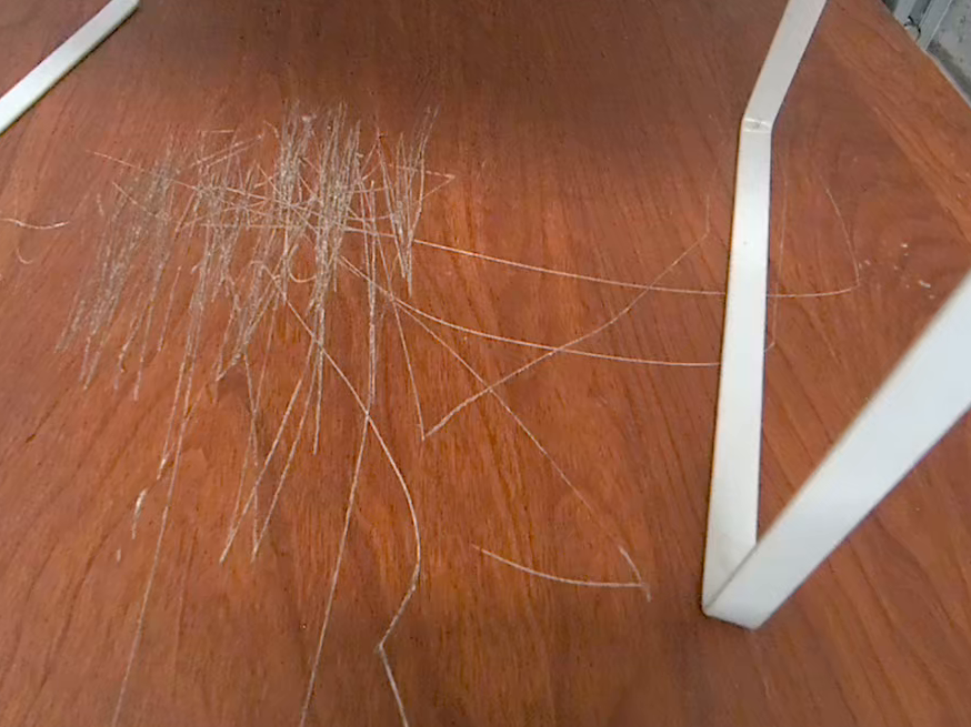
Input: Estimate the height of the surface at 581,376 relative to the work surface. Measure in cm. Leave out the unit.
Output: 0.0
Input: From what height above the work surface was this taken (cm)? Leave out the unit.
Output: 17.5
